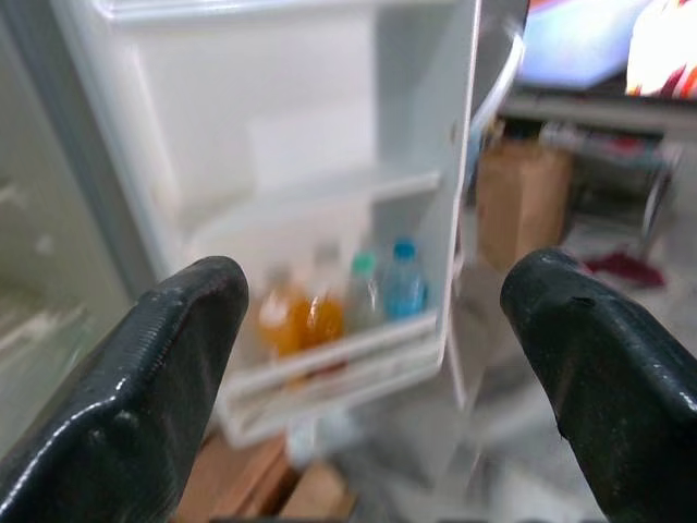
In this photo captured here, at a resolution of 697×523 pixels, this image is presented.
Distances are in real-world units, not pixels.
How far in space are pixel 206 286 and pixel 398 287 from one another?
54.7 cm

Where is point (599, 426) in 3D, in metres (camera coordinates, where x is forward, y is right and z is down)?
(0.071, 0.040, 0.027)

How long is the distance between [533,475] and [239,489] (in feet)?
1.792

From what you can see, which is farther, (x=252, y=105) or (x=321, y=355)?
(x=321, y=355)

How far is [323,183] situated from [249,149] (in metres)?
0.089

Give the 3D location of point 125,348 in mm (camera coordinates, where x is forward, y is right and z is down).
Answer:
(62, -32, 12)

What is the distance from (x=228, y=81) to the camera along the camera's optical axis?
444 millimetres

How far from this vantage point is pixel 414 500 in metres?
0.811

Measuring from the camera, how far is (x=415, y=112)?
53.3cm

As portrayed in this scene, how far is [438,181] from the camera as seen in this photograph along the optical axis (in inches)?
21.63

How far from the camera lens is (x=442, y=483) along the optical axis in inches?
32.71

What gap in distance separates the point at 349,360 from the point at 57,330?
38.2 centimetres

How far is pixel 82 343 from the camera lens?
23.61 inches

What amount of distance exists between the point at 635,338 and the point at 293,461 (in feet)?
2.735

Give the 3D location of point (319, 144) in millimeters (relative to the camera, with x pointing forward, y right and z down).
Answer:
(516, -38, -136)

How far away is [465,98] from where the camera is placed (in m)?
0.491

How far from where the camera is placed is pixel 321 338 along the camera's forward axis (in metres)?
0.604

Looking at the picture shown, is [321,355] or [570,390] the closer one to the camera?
[570,390]

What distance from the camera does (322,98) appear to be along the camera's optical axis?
0.492m

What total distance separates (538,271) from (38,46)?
42.8 cm

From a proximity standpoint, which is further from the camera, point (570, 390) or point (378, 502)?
point (378, 502)

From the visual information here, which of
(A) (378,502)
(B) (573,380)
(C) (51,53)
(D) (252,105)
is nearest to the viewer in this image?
(B) (573,380)

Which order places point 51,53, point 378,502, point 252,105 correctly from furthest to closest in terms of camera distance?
point 378,502 → point 252,105 → point 51,53
